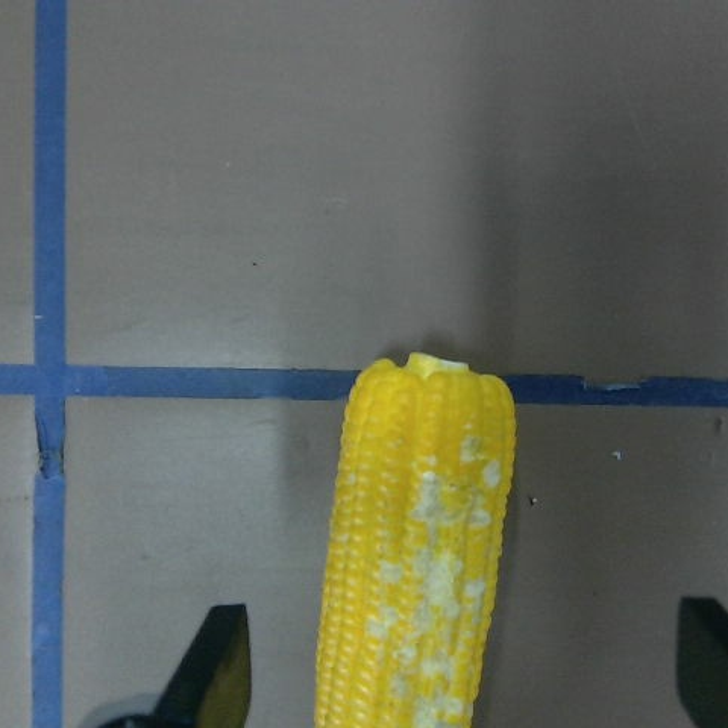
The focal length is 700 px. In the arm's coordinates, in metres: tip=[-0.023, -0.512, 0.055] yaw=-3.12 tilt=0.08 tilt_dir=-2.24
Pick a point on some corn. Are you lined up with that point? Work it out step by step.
Corn: at (431, 428)
Going straight down, the gripper lands at: (447, 587)
Offset right in the image ≈ -0.004 m
Offset up in the image ≈ 0.041 m
Image right, in the arm's axes = (cos(yaw), sin(yaw)) = (cos(-3.12), sin(-3.12)) = (-1.000, -0.022)
Image up, in the arm's axes = (-sin(yaw), cos(yaw)) = (0.022, -1.000)
Move = offset right · image right + offset up · image up = -0.004 · (-1.000, -0.022) + 0.041 · (0.022, -1.000) = (0.005, -0.041) m
New position = tip + move = (-0.023, -0.512) + (0.005, -0.041) = (-0.018, -0.553) m
Distance to move = √(0.005² + (-0.041)²) = 0.041 m
Lined up (within 0.02 m)? 0.041 ≥ 0.02, so no
